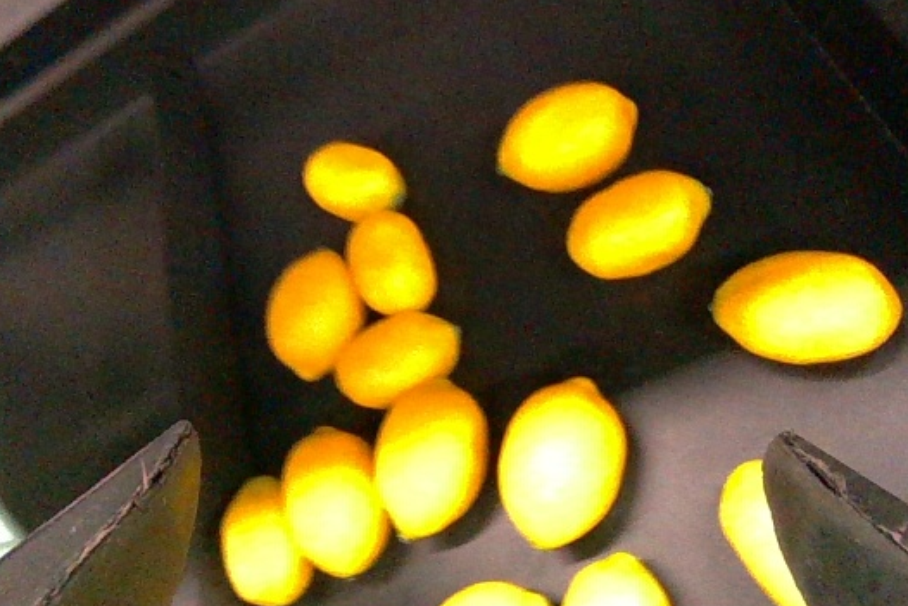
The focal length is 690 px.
Q1. For my lab report, what is the width of one of the lemons?
A1. About 0.079 metres.

